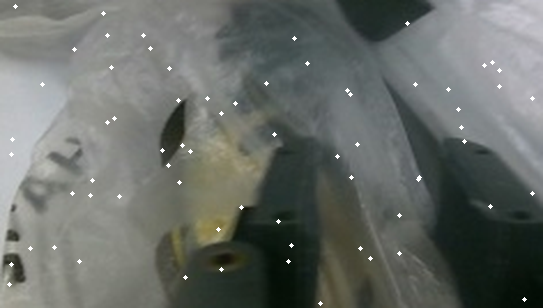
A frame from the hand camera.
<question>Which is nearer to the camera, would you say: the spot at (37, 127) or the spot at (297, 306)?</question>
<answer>spot at (297, 306)</answer>
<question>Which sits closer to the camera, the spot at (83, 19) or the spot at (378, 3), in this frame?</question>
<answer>spot at (378, 3)</answer>
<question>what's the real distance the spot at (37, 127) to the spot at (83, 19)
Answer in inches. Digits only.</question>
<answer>2.4</answer>
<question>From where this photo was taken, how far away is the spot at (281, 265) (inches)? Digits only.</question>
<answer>2.9</answer>
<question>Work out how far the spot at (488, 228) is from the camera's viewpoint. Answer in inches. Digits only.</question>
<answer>2.8</answer>
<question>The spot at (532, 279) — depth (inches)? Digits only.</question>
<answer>2.7</answer>
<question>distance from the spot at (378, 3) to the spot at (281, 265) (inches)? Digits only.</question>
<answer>2.9</answer>
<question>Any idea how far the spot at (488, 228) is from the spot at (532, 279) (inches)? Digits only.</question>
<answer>0.4</answer>
